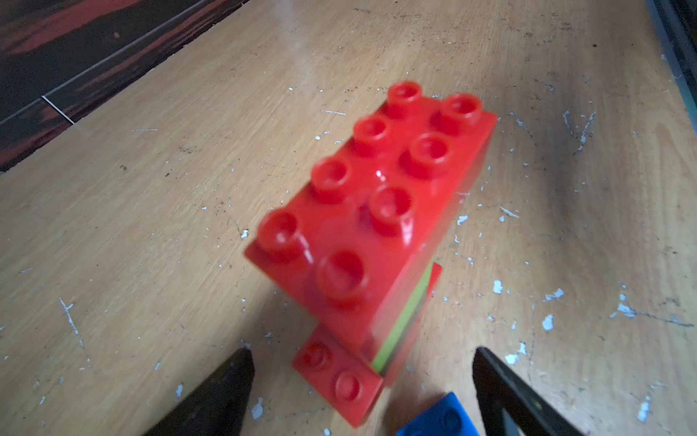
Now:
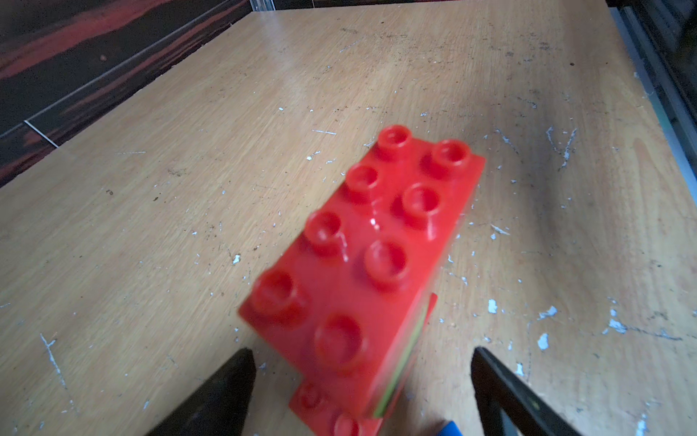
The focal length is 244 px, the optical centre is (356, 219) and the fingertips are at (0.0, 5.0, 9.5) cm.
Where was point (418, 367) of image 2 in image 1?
[420, 342]
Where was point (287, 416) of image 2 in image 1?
[291, 380]
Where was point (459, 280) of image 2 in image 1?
[464, 260]
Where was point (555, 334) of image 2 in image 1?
[560, 316]
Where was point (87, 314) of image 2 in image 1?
[102, 281]
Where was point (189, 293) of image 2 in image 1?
[198, 265]
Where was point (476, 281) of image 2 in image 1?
[482, 262]
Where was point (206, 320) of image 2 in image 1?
[214, 290]
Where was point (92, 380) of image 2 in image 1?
[107, 342]
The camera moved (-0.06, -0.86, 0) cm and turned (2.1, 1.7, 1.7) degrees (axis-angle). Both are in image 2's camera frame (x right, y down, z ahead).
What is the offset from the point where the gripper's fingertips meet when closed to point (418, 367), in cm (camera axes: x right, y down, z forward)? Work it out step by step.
Match in image 1: (420, 342)
Lens distortion: small
With the camera's turn undone = (420, 342) rotated by (-2.1, -1.7, -1.7) degrees = (417, 351)
Shift in y = 351 - 367 = -16 px
Pixels from centre = 351 - 219 = 132 px
Depth = (focal length × move down - pixels from centre × move ahead) / shift = (244 × (-0.86) - 132 × 0) / (-16) = (-209.84 - 0) / (-16) = -209.84 / (-16) = 13.1 cm
Right of the camera ≈ 3.3 cm
Down from the camera ≈ 7.4 cm
Offset = (right, down, depth) - fingertips = (3.3, 7.4, 13.1) - (0.0, 5.0, 9.5) = (3.3, 2.4, 3.6) cm
If I closed now, would that point be between the fingertips? no
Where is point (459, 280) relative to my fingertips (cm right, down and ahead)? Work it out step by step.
Match in image 1: (464, 260)
Lens distortion: small, but non-square pixels can throw off triangulation
Depth by eye ≈ 16.4 cm
Right of the camera ≈ 6.9 cm
Down from the camera ≈ 3.8 cm
Offset = (right, down, depth) - fingertips = (6.9, 3.8, 16.4) - (0.0, 5.0, 9.5) = (6.9, -1.2, 6.9) cm
If I closed now, would that point be between the fingertips? no
